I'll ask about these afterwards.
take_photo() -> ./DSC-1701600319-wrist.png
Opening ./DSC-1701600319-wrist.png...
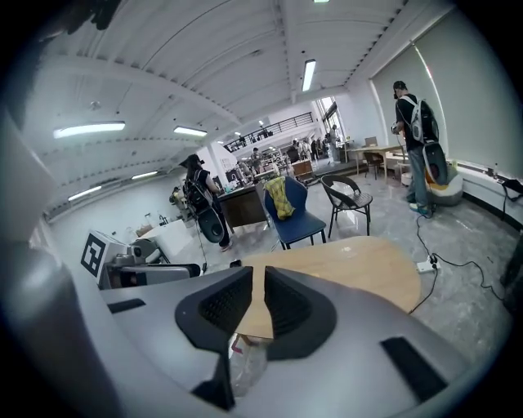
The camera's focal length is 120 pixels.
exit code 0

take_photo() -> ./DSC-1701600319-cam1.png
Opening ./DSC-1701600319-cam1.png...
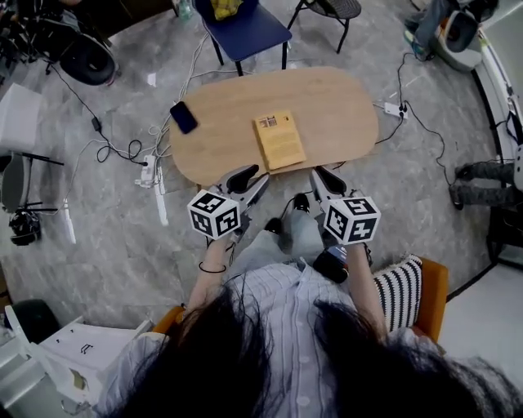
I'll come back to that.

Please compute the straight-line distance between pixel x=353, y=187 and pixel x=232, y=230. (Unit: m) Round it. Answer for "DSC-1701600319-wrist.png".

2.04 meters

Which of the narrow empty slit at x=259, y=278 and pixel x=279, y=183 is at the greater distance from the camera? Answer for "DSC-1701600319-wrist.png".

Pixel x=279, y=183

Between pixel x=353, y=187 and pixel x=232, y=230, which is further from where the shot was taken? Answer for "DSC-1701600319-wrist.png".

Pixel x=232, y=230

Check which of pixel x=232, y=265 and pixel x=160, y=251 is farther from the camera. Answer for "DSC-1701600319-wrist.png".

Pixel x=160, y=251

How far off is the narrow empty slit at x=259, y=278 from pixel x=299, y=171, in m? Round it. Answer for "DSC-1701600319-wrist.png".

3.62 meters

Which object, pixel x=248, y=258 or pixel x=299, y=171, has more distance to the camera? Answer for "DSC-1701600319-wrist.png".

Pixel x=299, y=171

